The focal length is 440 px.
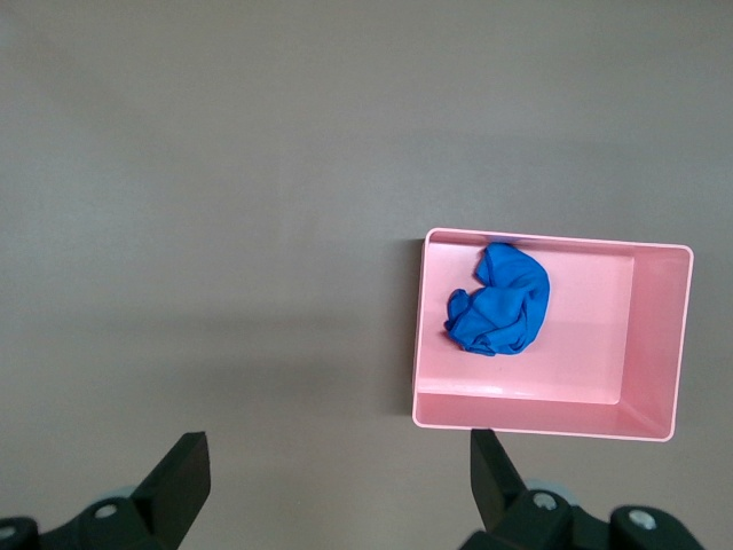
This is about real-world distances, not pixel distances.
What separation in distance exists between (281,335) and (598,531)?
0.563 m

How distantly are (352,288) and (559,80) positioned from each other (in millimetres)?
408

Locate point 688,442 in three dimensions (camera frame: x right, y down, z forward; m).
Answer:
(0.469, 0.244, 0.644)

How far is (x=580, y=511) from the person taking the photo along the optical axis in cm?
10.6

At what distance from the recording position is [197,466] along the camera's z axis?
14.1 cm

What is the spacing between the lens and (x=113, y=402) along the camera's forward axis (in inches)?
25.23

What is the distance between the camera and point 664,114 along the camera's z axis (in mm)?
613

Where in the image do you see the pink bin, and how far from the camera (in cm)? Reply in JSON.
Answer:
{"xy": [659, 345], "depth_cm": 57.3}

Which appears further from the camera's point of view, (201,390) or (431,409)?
(201,390)

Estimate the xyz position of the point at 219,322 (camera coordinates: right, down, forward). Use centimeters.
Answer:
(-21.4, 6.5, 63.3)

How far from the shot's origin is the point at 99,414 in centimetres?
64.2

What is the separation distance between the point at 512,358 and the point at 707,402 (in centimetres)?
29.4

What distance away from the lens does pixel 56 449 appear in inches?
25.41

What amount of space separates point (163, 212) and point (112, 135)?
0.418 feet

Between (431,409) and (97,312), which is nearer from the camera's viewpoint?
(431,409)

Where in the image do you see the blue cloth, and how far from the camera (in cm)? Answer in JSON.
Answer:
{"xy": [499, 299], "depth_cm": 59.2}

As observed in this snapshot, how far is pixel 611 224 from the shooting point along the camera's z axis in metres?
0.623

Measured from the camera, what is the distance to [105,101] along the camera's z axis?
61.3 cm

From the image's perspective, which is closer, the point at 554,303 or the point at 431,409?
the point at 431,409
